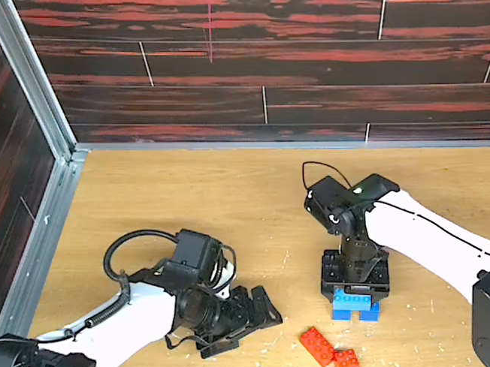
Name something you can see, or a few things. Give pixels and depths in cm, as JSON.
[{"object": "red 2x2 brick", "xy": [348, 364], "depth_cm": 87.4}, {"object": "red 2x4 brick", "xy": [320, 350], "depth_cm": 91.0}]
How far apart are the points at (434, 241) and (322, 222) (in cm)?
22.0
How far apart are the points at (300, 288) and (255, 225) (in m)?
0.171
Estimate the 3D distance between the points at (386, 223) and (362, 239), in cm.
6.0
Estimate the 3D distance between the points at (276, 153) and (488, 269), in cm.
70.6
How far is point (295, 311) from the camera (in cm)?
97.5
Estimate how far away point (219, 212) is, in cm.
111.1
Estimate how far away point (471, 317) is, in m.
0.589
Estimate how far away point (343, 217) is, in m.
0.713
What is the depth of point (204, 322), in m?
0.766
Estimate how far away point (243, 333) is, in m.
0.805
